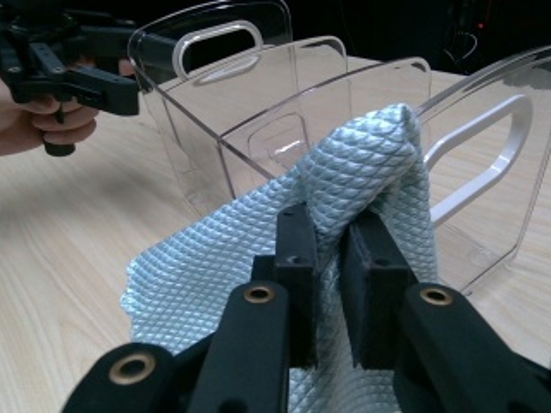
Query: If you measured from the camera, would the cloth near (353, 184) or the organizer near (517, 129) be closer?
Result: the cloth
Query: the spot at pixel (28, 190) vs the spot at pixel (159, 310), which is further away
Result: the spot at pixel (28, 190)
Query: What's the z-distance of the spot at pixel (160, 264) from the camera? Use inches.
Result: about 4.9 inches
Query: is the spot at pixel (321, 248) more distant from the lens than the spot at pixel (117, 314)
Result: no
Query: Now find how far the cloth near (353, 184) is from the organizer near (517, 129). Use inches.
Result: about 4.7 inches
Query: I'd like the distance from the camera to the spot at pixel (55, 376). Use inches.
Result: about 8.9 inches
Query: Could you estimate how far the spot at pixel (488, 308) is from the camera? Use inches.
Result: about 8.7 inches
Query: Using depth, how far is the spot at pixel (160, 264) from the spot at pixel (55, 376)? Use inches.
Result: about 6.4 inches
